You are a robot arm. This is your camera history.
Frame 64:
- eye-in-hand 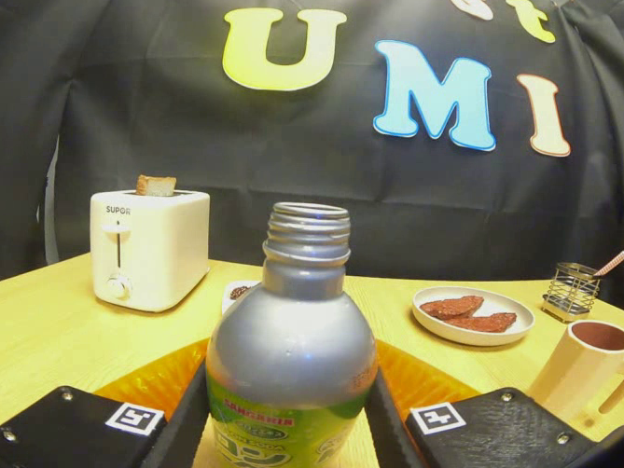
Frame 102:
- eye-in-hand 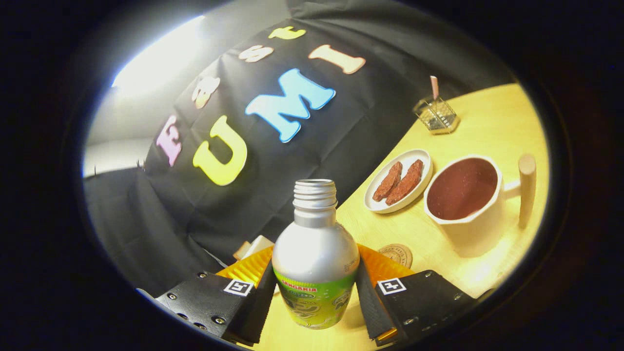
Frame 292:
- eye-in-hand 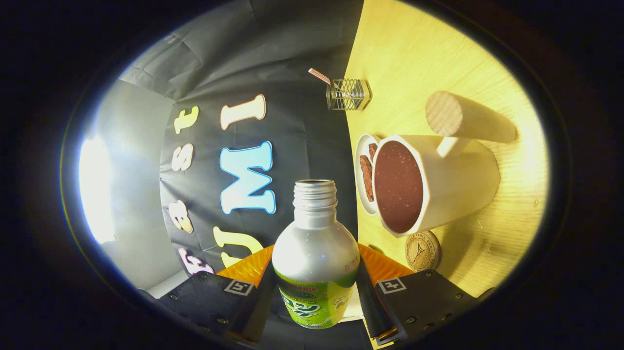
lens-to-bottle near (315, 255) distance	8.9 cm
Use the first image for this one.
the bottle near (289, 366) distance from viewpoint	8.7 cm
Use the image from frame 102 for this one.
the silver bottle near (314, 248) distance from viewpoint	9.2 cm
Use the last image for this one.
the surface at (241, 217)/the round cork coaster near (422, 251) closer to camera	the round cork coaster near (422, 251)
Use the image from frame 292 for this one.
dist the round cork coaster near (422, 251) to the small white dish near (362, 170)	27.0 cm
